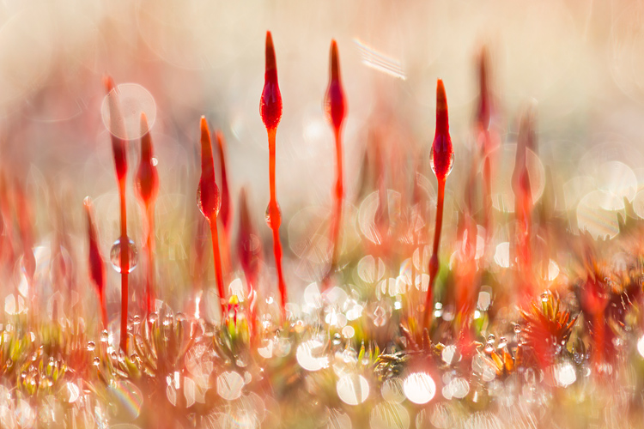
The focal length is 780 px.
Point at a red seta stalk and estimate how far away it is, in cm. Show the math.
Position in the image: (272, 123)
Edge pixels: (267, 33), (282, 317)
Size in the image = √((282 − 267)² + (317 − 33)²) = 284 px
Actual size ≈ 1.5 cm
Depth = focal length × actual size ÷ size in the image = 780 × 1.5 ÷ 284 = 4.1 cm
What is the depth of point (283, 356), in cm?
3.7
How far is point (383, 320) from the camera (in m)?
0.042
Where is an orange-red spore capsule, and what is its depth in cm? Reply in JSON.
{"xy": [270, 89], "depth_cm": 4.1}
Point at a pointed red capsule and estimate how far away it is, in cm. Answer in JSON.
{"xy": [116, 129], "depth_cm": 3.7}
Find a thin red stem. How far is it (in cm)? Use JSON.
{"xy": [276, 220], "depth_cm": 4.1}
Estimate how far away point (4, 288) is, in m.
0.048
